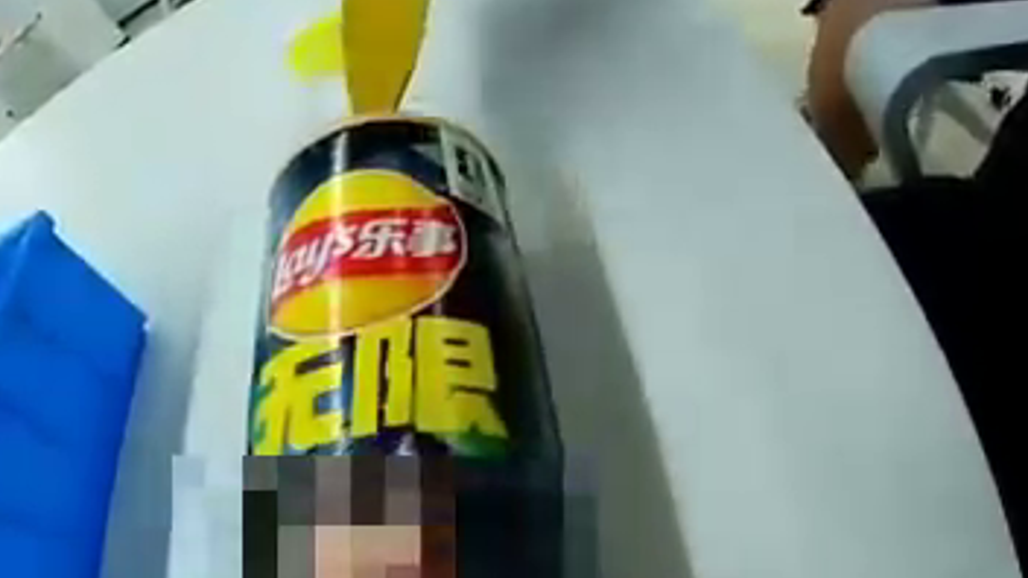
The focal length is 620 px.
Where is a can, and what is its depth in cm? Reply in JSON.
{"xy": [395, 331], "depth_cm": 10.8}
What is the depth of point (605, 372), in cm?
15.9
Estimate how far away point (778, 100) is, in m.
0.18
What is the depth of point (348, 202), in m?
0.13
